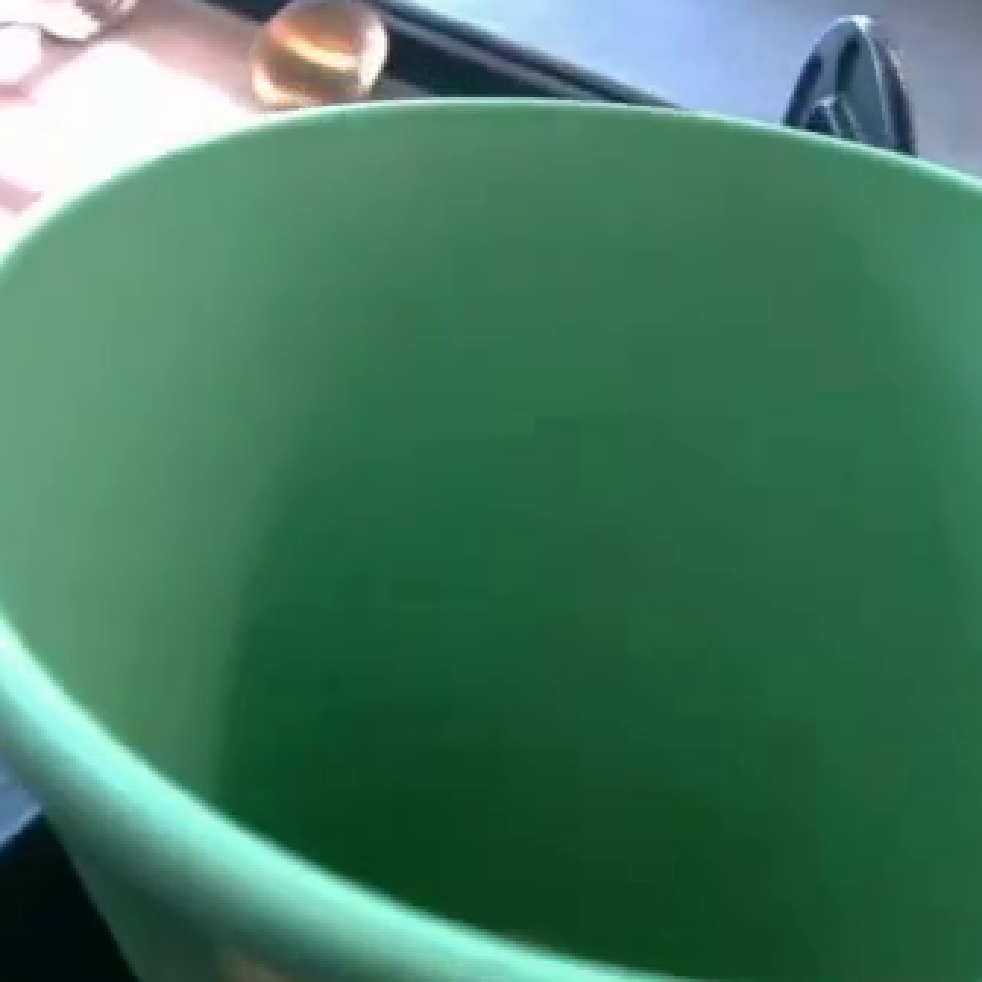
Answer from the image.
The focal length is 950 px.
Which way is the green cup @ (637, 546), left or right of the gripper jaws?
right

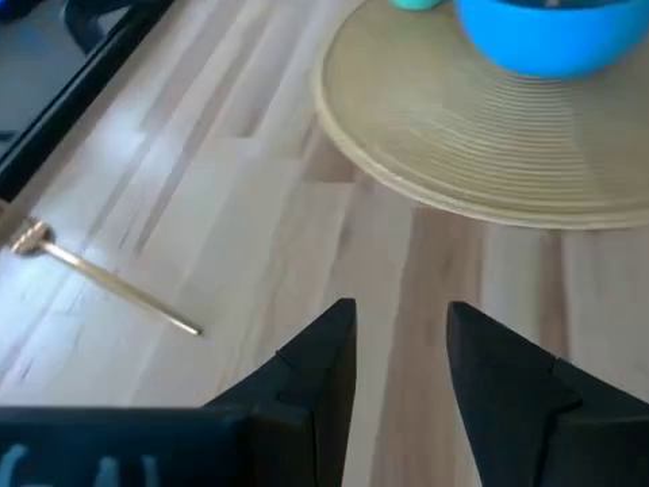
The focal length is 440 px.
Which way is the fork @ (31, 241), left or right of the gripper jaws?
left

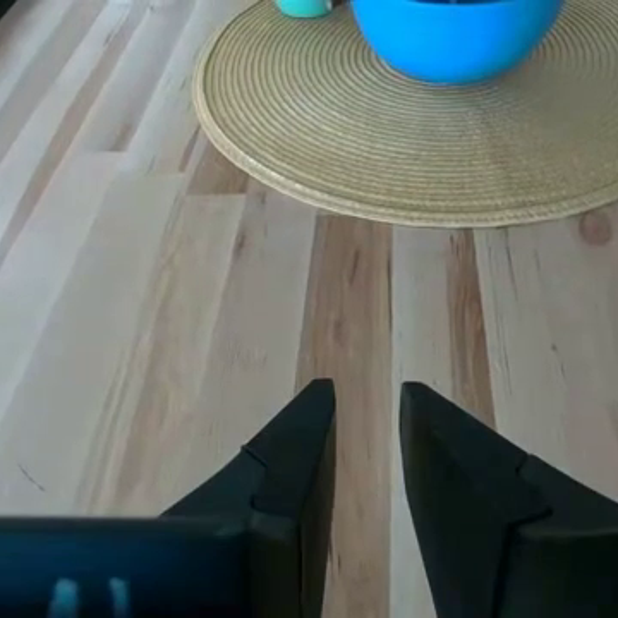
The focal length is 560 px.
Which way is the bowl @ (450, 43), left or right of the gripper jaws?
right

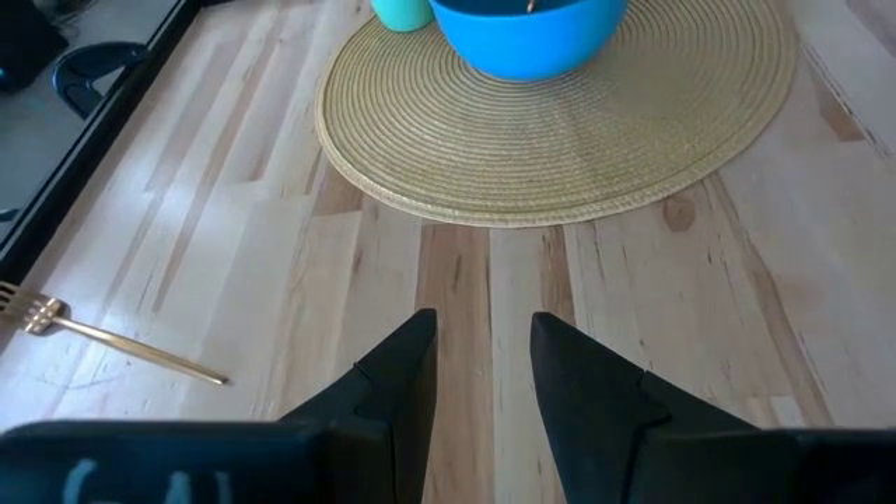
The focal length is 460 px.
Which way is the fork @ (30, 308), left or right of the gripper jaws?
left

